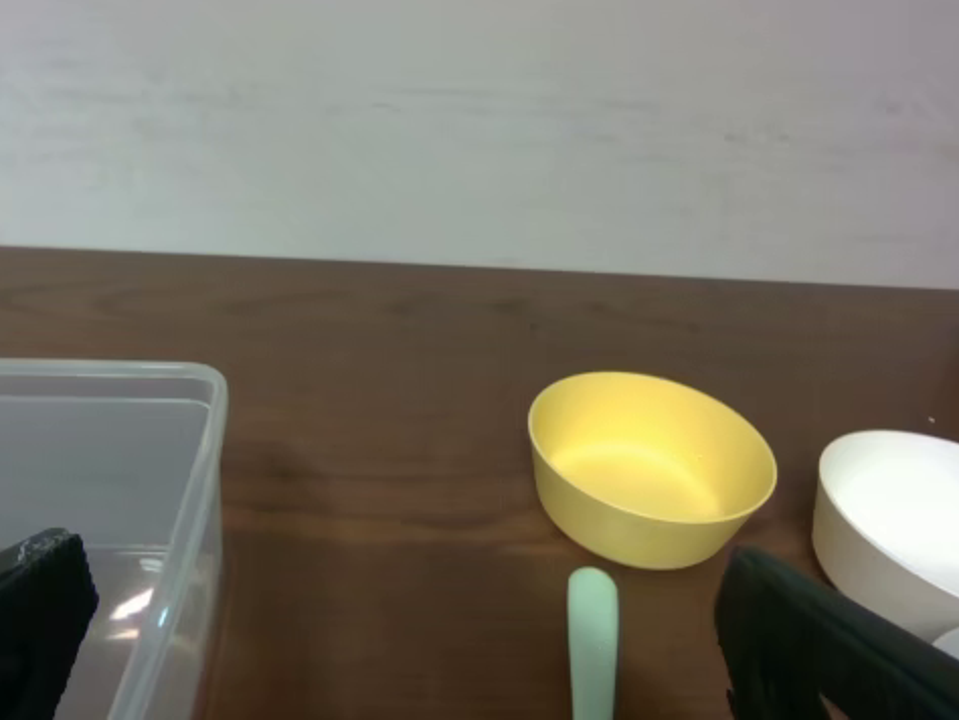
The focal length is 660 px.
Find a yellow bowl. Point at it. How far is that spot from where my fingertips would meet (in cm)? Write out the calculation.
Where the fingertips would meet: pixel (393, 594), depth ≈ 9.5 cm
Yellow bowl: pixel (654, 460), depth ≈ 38.3 cm
Forward = object depth - fingertip depth = 38.3 - 9.5 = 28.8 cm
Right of the fingertips ≈ 15.2 cm
Down from the fingertips ≈ 2.8 cm
Straight-line distance = √(forward² + right² + down²) = √(28.8² + 15.2² + 2.8²) = 32.7 cm
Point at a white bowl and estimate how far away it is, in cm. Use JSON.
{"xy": [929, 508], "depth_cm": 33.3}
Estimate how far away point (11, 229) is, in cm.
59.0
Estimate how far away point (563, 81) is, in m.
0.52
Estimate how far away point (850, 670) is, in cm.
6.7
